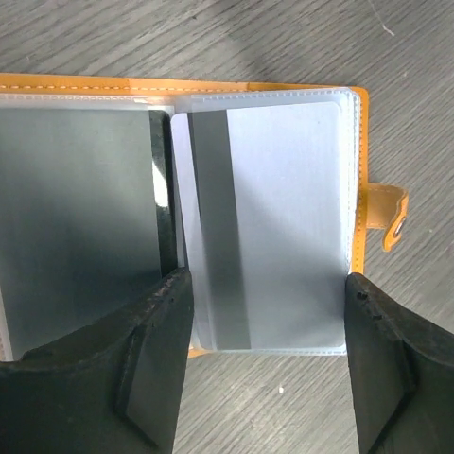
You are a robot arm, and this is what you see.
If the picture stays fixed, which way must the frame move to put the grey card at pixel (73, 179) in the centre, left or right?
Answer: left
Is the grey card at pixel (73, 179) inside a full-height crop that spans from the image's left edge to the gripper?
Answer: yes
